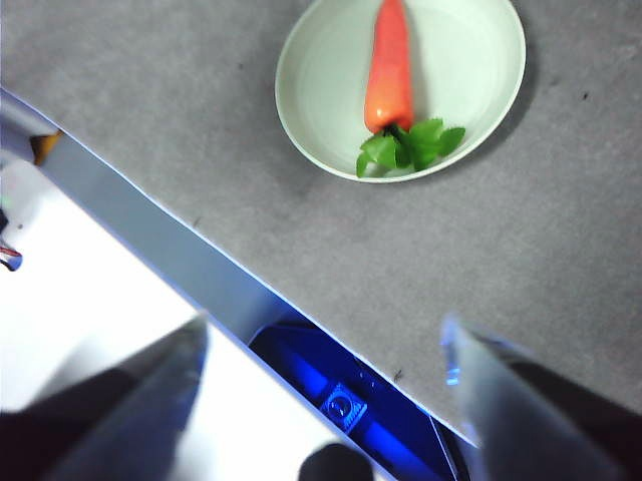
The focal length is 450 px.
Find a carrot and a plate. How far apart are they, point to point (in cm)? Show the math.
Carrot: at (388, 94), depth ≈ 34.1 cm
Plate: at (466, 42), depth ≈ 37.2 cm
Offset in the image plane ≈ 8.6 cm
Depth offset = 37.2 - 34.1 = 3.1 cm
Straight-line distance = √(offset in the image plane² + depth offset²) = √(8.6² + 3.1²) = 9.1 cm
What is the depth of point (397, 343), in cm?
33.0
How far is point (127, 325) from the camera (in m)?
0.40
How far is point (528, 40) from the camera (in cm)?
36.5
